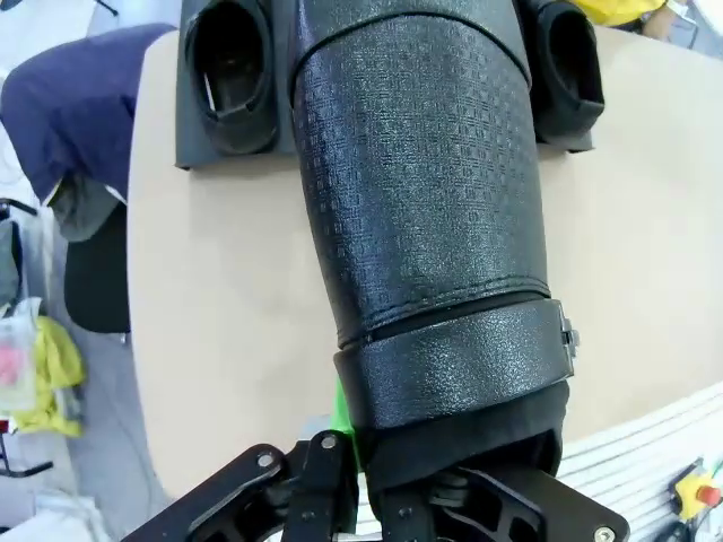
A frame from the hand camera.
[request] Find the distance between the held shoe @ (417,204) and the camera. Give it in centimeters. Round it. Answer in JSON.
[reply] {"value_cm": 9}
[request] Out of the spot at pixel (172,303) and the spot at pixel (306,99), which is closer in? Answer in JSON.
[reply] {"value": "spot at pixel (306,99)"}
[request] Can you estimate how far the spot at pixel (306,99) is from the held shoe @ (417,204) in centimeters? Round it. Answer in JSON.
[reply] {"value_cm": 4}
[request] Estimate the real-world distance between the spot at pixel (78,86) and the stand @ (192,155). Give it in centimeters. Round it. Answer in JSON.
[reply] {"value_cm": 56}
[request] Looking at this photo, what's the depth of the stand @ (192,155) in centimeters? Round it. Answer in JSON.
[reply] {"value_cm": 37}
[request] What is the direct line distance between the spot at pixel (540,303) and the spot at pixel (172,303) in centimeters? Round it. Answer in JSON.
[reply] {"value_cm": 41}
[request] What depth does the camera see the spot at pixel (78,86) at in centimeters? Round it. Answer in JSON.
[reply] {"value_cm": 63}
